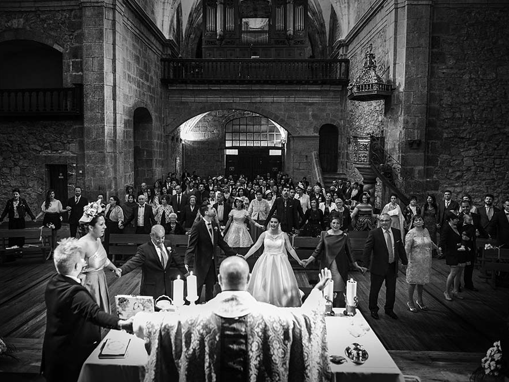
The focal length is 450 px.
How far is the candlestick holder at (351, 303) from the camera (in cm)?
390.4
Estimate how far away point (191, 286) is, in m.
3.785
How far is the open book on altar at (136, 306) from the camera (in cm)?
356.2
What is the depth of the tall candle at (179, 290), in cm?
372.7
